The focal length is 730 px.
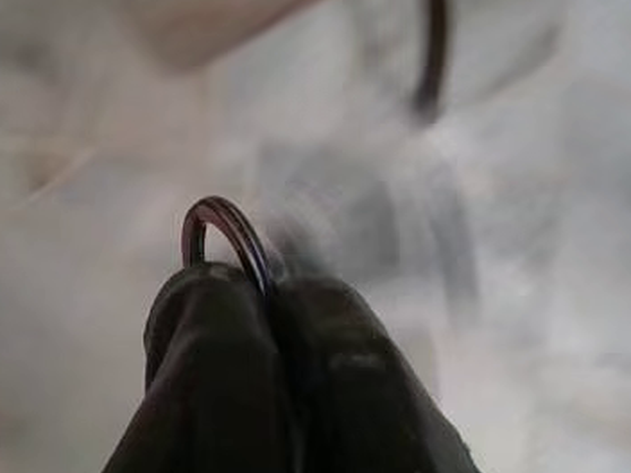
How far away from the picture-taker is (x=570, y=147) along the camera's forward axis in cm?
68.4

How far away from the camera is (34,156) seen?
0.671m

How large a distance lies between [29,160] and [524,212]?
46.3 cm

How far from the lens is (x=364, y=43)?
2.237 ft

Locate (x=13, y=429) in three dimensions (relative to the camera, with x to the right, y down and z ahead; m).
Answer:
(-0.282, 0.180, 0.640)

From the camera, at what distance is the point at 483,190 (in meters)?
0.675

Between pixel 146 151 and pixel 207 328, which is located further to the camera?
pixel 146 151

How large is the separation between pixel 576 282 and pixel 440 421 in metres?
0.642

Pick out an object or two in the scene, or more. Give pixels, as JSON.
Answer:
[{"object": "thin dark ring", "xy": [223, 228]}]

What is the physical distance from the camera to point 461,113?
67.9 centimetres

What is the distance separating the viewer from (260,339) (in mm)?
72

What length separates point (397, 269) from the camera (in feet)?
2.188

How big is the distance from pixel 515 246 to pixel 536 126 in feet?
0.363

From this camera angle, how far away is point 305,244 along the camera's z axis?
66.7cm

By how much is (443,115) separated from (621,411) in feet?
0.991

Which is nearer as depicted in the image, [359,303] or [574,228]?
[359,303]

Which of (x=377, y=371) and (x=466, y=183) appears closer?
(x=377, y=371)

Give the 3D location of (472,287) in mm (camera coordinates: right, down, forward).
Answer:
(138, 47, 667)
